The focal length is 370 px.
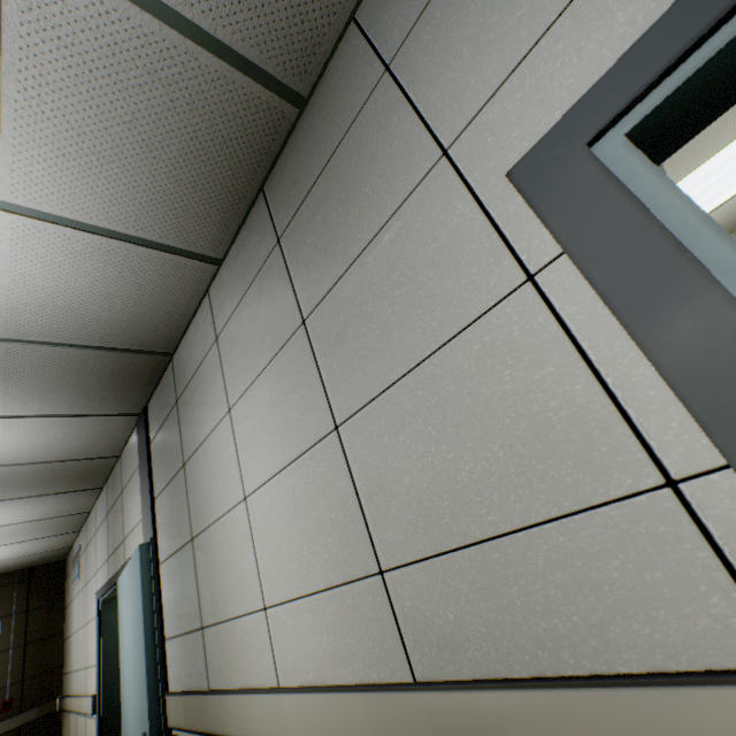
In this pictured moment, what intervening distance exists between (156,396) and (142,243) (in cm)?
160

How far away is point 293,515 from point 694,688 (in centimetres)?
124

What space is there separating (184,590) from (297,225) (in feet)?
7.67

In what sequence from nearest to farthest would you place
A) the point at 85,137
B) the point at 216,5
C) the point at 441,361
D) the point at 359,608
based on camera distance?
the point at 441,361, the point at 359,608, the point at 216,5, the point at 85,137

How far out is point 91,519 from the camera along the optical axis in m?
5.20

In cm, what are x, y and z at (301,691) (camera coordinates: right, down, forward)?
(-24, 116, 131)

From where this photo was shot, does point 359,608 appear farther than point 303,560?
No

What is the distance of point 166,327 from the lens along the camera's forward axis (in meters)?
2.54

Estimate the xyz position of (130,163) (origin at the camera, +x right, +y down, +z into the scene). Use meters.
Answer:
(-1.04, -0.89, 1.61)

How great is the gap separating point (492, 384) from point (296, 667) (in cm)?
137

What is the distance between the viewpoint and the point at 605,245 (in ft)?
2.40

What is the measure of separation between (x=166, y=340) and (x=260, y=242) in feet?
4.15

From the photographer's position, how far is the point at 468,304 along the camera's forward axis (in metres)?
0.98

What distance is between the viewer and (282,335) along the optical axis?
5.49 feet

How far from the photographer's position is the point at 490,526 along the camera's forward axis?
2.92 ft

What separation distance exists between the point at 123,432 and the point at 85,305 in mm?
1894

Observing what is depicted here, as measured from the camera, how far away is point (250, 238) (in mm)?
1992

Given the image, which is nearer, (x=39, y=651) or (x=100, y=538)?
(x=100, y=538)

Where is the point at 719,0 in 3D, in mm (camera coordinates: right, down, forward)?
(602, -629, 630)

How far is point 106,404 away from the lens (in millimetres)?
3088

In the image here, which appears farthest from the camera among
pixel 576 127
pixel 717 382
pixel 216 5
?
pixel 216 5

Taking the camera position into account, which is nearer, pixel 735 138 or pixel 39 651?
pixel 735 138

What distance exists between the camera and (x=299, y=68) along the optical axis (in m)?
1.51
